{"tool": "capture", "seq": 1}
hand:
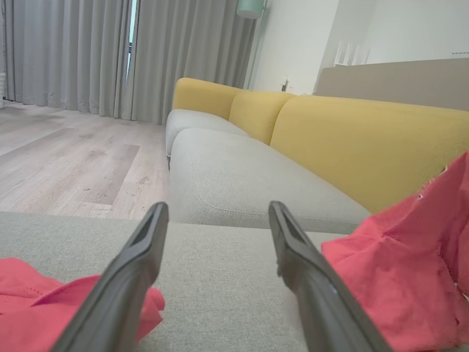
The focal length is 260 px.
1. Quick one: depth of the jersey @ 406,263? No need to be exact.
around 27 cm
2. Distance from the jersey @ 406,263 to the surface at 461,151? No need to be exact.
around 58 cm
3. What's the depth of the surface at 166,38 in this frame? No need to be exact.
around 317 cm
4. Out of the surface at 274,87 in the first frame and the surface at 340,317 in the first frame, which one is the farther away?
the surface at 274,87 in the first frame
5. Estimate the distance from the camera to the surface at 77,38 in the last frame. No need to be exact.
around 291 cm
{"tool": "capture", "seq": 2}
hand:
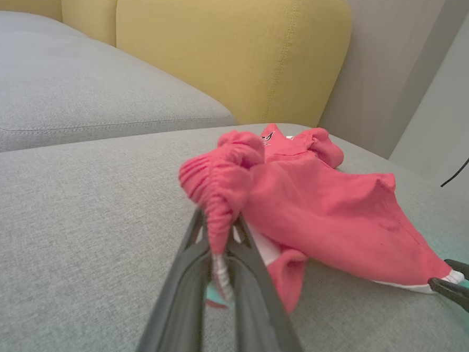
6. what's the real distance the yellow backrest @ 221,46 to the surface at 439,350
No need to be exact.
around 80 cm
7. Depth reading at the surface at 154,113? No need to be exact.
around 55 cm
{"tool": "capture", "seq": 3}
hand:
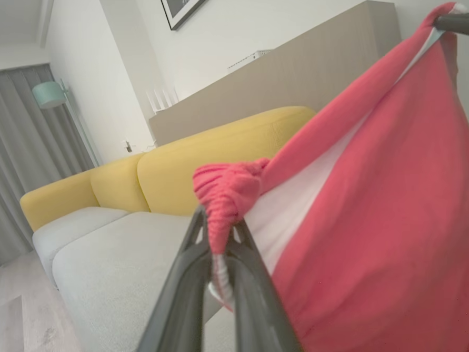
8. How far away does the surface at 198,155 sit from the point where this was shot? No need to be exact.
around 105 cm
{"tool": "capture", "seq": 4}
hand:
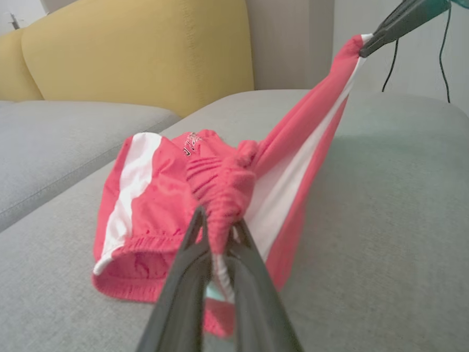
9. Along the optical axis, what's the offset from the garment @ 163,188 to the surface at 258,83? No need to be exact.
around 69 cm
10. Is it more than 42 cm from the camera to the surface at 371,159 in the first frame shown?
yes
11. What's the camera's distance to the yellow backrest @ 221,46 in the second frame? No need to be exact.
around 77 cm
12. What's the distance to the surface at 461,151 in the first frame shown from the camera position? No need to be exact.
around 67 cm
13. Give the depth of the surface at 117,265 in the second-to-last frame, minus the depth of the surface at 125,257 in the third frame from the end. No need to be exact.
64 cm
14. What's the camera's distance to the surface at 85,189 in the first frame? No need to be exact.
around 123 cm
